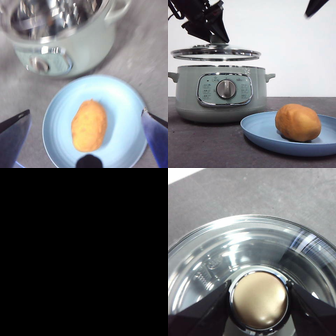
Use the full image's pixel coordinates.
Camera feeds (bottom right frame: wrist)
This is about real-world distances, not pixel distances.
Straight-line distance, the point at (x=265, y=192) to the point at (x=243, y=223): 35.4 cm.
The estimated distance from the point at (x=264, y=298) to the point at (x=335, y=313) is 4.2 cm.
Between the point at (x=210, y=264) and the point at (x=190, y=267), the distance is 2.1 cm.
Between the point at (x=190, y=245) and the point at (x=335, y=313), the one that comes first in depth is the point at (x=335, y=313).
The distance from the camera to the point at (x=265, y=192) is 50.0 cm.
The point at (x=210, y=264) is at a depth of 18.3 cm.
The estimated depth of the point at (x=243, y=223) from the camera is 18.6 cm.
